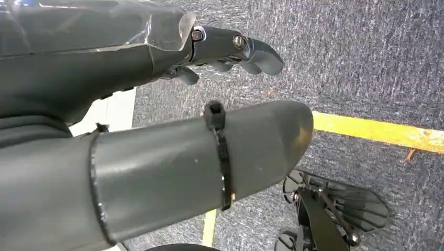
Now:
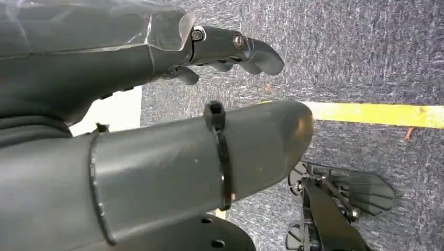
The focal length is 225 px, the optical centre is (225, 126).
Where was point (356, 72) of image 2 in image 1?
[363, 87]
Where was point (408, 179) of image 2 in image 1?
[404, 200]
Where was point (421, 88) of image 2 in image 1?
[427, 111]
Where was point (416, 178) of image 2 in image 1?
[412, 199]
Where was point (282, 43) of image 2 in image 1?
[290, 47]
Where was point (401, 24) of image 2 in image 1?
[416, 43]
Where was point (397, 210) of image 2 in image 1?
[388, 228]
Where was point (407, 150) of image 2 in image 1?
[406, 171]
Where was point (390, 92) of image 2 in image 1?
[396, 112]
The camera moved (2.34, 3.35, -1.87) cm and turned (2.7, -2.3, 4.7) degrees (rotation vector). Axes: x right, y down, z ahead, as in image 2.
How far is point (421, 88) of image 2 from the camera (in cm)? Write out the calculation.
Match in image 1: (427, 111)
Lens distortion: small
Corrected for the turn = (427, 111) rotated by (-2.7, 2.3, -4.7) degrees = (442, 104)
Parallax in x = 442 - 421 = 21 px
Pixels from centre = 442 - 225 = 217 px
Depth = (focal length * move right - pixels from centre * move ahead) / parallax = (225 * 2.34 - 217 * (-1.87)) / 21 = (526.5 - (-405.79)) / 21 = 932.29 / 21 = 44.4 cm
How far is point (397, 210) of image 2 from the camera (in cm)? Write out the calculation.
Match in image 1: (388, 228)
Lens distortion: small
Corrected for the turn = (388, 228) rotated by (-2.7, 2.3, -4.7) degrees = (415, 230)
Parallax in y = 230 - 210 = 20 px
Pixels from centre = 230 - 126 = 104 px
Depth = (focal length * move down - pixels from centre * move ahead) / parallax = (225 * 3.35 - 104 * (-1.87)) / 20 = (753.75 - (-194.48)) / 20 = 948.23 / 20 = 47.4 cm
